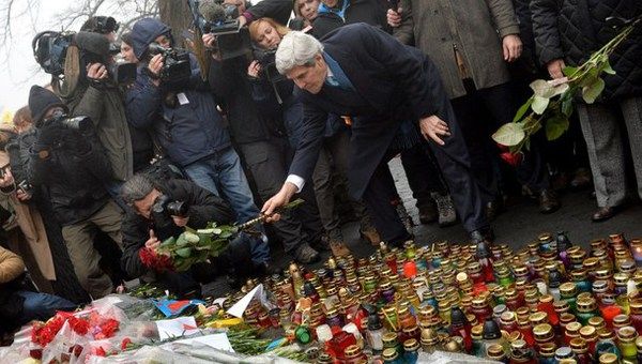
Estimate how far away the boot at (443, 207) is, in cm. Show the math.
Opposite edges: (437, 193), (445, 226)
Actual span across the view: about 29.0 cm
Span in the image = sqrt((445 - 437)^2 + (226 - 193)^2) = 34 px
Focal length: about 650 px
Distance = focal length * actual span / span in the image = 650 * 29.0 / 34 = 554.4 cm
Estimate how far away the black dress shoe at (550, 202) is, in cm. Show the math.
Opposite edges: (548, 188), (548, 213)
Actual span across the view: about 18.4 cm
Span in the image = 213 - 188 = 25 px
Distance = focal length * actual span / span in the image = 650 * 18.4 / 25 = 478.4 cm
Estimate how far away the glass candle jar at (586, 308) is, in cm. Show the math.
Opposite edges: (586, 296), (586, 323)
Actual span across the view: about 10.8 cm
Span in the image = 323 - 296 = 27 px
Distance = focal length * actual span / span in the image = 650 * 10.8 / 27 = 260.0 cm
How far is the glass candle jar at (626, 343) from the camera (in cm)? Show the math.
Opposite edges: (627, 326), (627, 359)
Actual span across the view: about 11.8 cm
Span in the image = 359 - 326 = 33 px
Distance = focal length * actual span / span in the image = 650 * 11.8 / 33 = 232.4 cm
